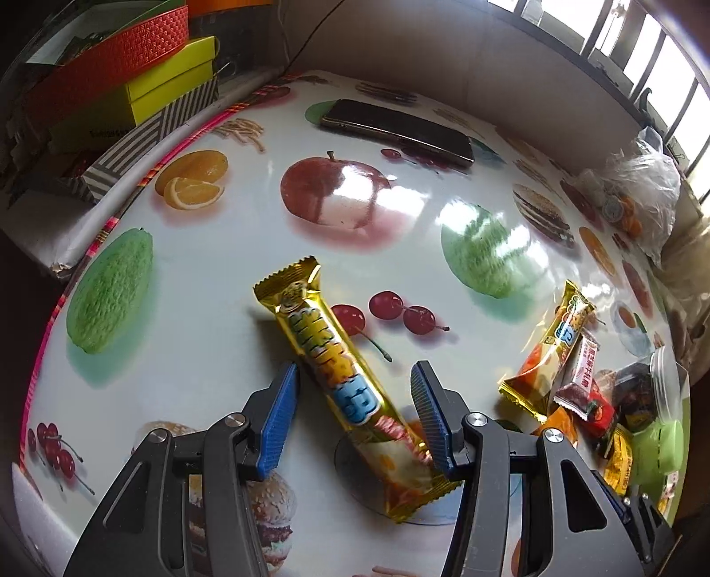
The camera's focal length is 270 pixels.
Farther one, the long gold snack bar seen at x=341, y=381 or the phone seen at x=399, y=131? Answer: phone
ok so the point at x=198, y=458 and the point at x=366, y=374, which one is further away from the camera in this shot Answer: point at x=366, y=374
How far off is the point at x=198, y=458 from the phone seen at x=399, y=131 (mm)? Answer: 294
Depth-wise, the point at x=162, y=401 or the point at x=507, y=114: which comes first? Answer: point at x=162, y=401
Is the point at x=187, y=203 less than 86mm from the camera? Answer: no
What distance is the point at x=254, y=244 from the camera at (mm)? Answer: 156
